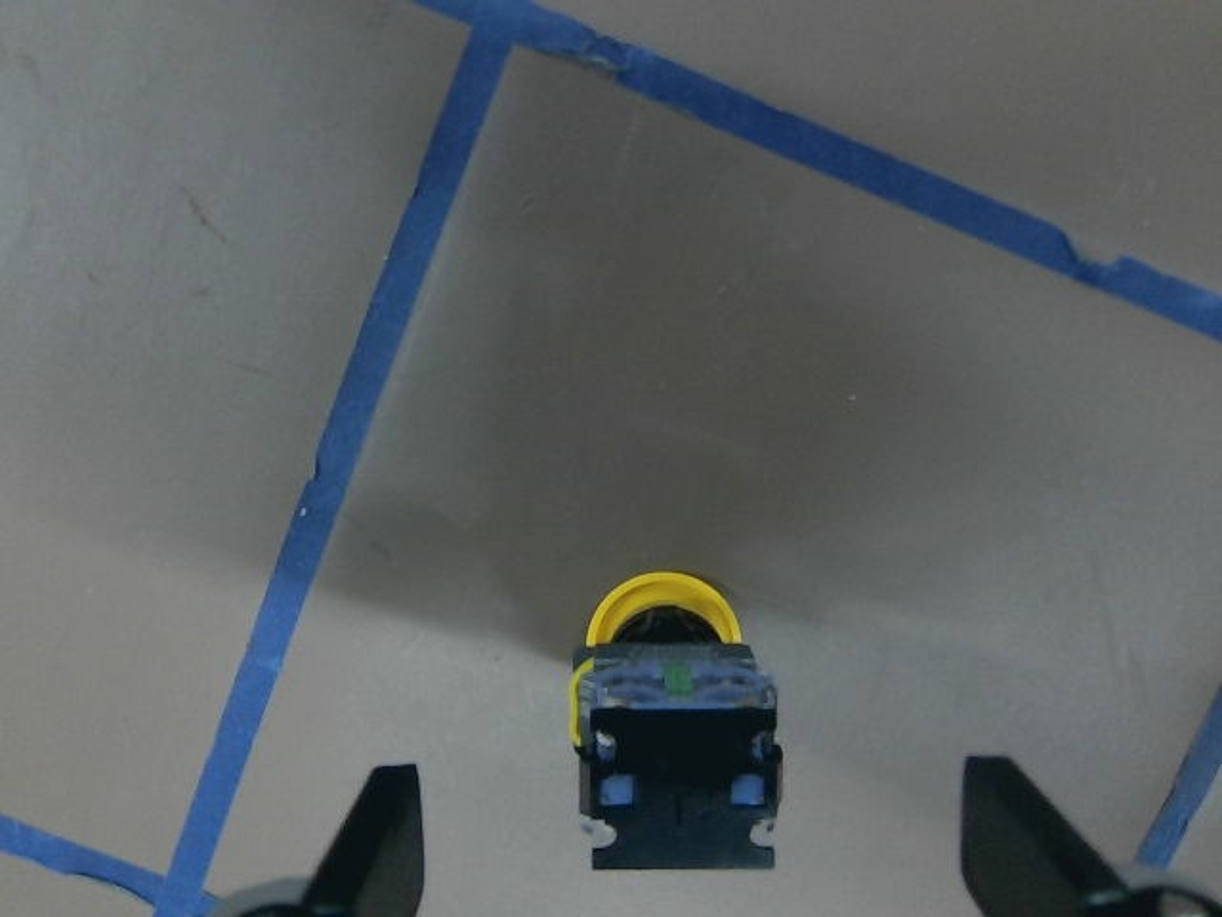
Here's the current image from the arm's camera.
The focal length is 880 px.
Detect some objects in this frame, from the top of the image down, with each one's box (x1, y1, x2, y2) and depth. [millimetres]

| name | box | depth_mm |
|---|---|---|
| blue tape | [418, 0, 1222, 340] | 211 |
| blue tape | [155, 2, 517, 917] | 210 |
| blue tape | [0, 816, 216, 915] | 234 |

